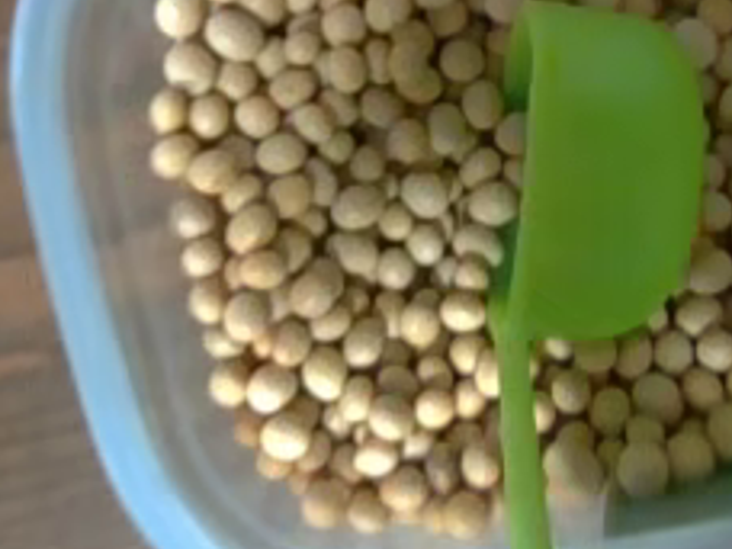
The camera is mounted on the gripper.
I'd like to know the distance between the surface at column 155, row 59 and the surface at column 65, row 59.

15 mm

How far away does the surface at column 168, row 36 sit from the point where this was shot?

157 mm

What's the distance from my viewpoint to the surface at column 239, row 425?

152 mm

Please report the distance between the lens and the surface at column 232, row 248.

159 mm

